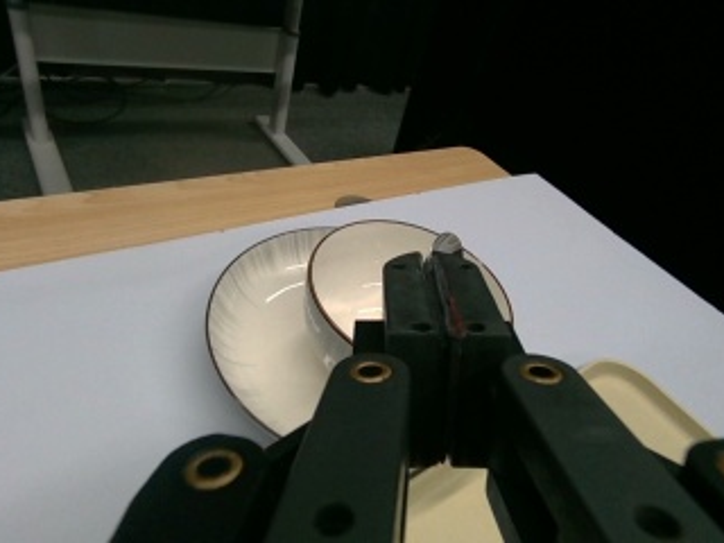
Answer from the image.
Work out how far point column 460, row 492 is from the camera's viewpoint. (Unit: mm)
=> 258 mm
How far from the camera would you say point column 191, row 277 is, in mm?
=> 331 mm
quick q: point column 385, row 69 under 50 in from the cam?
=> No
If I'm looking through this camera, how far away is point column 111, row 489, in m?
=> 0.225 m
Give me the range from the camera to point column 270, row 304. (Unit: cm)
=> 31.5 cm
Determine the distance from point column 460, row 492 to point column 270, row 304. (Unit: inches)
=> 6.2 in
